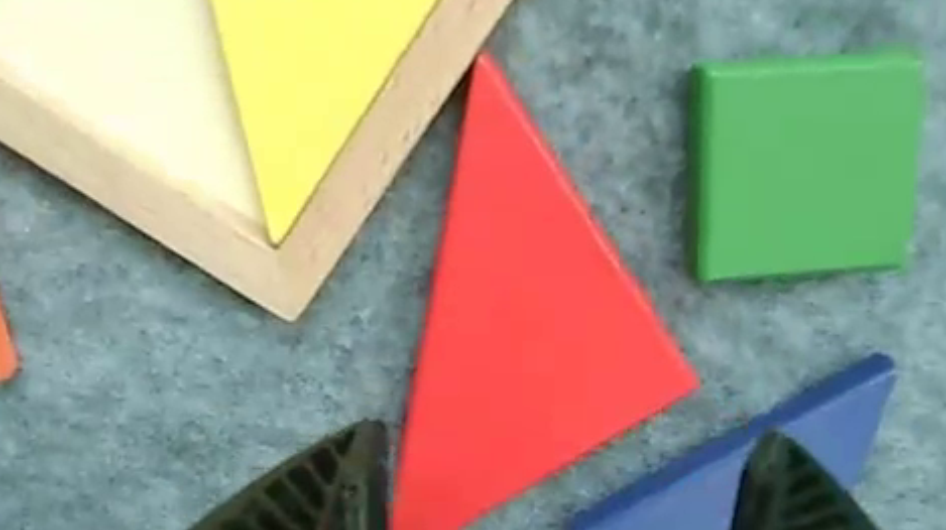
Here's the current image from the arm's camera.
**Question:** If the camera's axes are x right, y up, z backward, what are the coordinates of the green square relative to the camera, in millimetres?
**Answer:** (56, 21, -143)

